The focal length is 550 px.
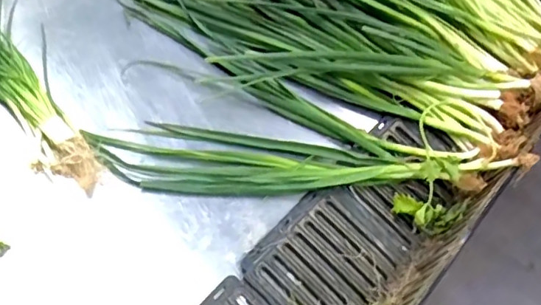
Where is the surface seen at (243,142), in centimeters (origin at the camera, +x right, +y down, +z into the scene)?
(-3.7, -1.4, 75.0)

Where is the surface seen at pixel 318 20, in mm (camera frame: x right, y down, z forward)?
(75, -204, 855)

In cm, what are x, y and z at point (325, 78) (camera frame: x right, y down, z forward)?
(8.3, -11.2, 84.0)

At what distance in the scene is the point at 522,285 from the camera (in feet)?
4.49

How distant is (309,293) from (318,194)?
0.451ft

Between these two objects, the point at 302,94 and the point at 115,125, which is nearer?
the point at 115,125

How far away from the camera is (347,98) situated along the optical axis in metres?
0.84

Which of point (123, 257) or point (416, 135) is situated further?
point (416, 135)

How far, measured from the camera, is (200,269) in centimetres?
66.9

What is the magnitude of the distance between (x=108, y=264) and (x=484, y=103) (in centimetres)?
59.6

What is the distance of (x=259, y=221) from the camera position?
2.318ft

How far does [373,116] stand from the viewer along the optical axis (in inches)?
33.17

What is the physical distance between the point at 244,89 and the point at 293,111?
7.9cm

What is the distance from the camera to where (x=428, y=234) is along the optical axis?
0.76 m

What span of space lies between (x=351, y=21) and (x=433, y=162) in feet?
0.85

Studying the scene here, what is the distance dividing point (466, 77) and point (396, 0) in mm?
172

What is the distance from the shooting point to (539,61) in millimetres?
917

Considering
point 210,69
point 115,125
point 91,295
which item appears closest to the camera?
point 91,295

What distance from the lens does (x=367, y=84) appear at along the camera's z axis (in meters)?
0.85

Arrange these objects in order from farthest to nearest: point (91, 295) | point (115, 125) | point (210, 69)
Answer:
point (210, 69) → point (115, 125) → point (91, 295)

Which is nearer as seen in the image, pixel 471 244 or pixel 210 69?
pixel 210 69

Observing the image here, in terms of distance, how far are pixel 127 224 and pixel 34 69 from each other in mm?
246

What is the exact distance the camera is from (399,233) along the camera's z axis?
75.3 cm
